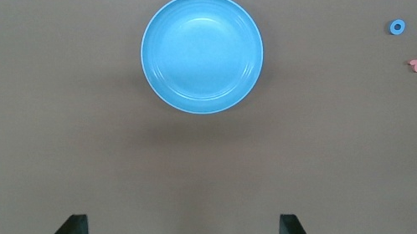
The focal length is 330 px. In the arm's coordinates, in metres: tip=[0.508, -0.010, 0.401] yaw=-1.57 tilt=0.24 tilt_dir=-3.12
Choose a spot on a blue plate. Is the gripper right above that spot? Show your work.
Blue plate: pixel (203, 53)
Going straight down, the gripper lands at: (197, 59)
Error right in the picture ~ 0.010 m
Error up in the picture ~ 0.010 m
Picture right, in the arm's axes = (cos(yaw), sin(yaw)) = (cos(-1.57), sin(-1.57)) = (0.001, -1.000)
Picture up, in the arm's axes = (-sin(yaw), cos(yaw)) = (1.000, 0.001)
Move = error right * picture right + error up * picture up = 0.010 * (0.001, -1.000) + 0.010 * (1.000, 0.001) = (0.010, -0.010) m
New position = tip + move = (0.508, -0.010) + (0.010, -0.010) = (0.518, -0.020) m
Distance to move = sqrt(0.010**2 + (-0.010)**2) = 0.014 m
Lined up (within 0.02 m)? 0.014 < 0.02, so yes
